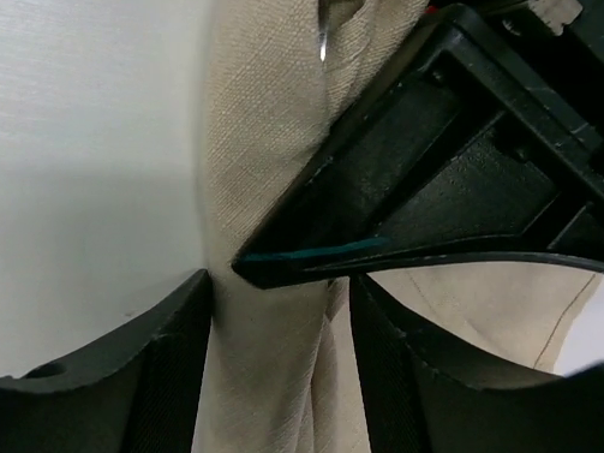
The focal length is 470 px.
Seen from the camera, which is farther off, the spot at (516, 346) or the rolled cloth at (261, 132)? spot at (516, 346)
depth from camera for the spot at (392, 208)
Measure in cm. 12.2
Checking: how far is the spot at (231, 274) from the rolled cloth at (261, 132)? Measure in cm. 4.4
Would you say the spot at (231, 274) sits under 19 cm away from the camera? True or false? True
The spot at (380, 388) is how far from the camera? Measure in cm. 10.3
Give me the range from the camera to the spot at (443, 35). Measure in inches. 4.0
